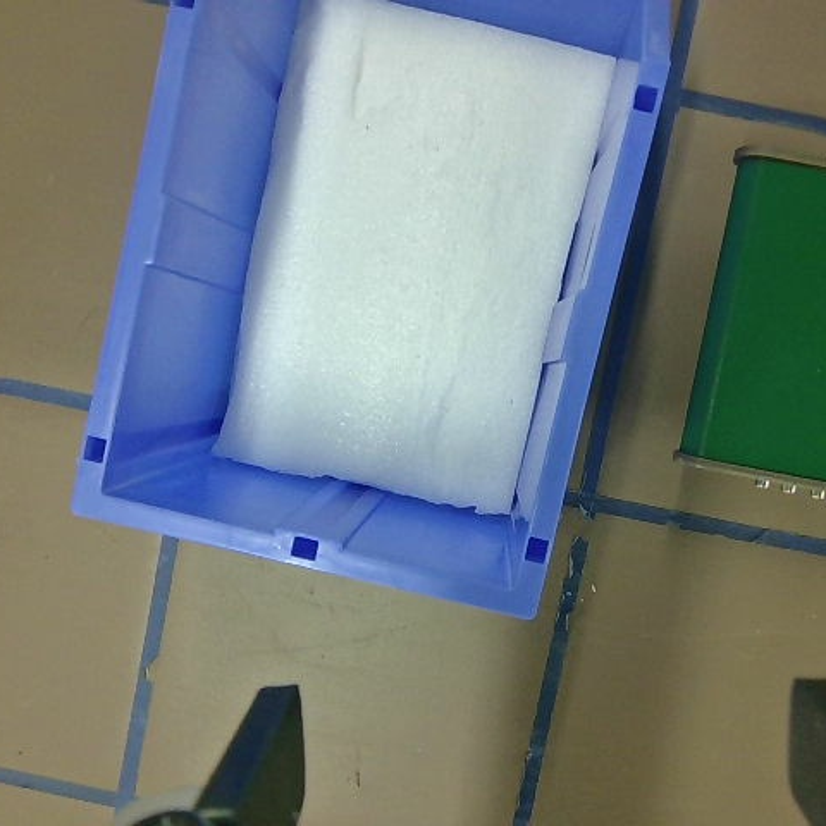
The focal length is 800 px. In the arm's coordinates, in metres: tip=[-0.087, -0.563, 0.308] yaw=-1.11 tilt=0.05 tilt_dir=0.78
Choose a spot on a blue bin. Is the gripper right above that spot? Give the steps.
Blue bin: pixel (150, 474)
Spot straight below the gripper: (508, 488)
Offset right in the picture ≈ -0.168 m
Offset up in the picture ≈ 0.020 m
Picture right, in the arm's axes = (cos(yaw), sin(yaw)) = (cos(-1.11), sin(-1.11)) = (0.445, -0.896)
Picture up, in the arm's axes = (-sin(yaw), cos(yaw)) = (0.896, 0.445)
Move = offset right × picture right + offset up × picture up = -0.168 × (0.445, -0.896) + 0.020 × (0.896, 0.445) = (-0.057, 0.159) m
New position = tip + move = (-0.087, -0.563) + (-0.057, 0.159) = (-0.144, -0.404) m
Distance to move = √((-0.057)² + 0.159²) = 0.169 m
Lined up (within 0.02 m)? 0.169 ≥ 0.02, so no
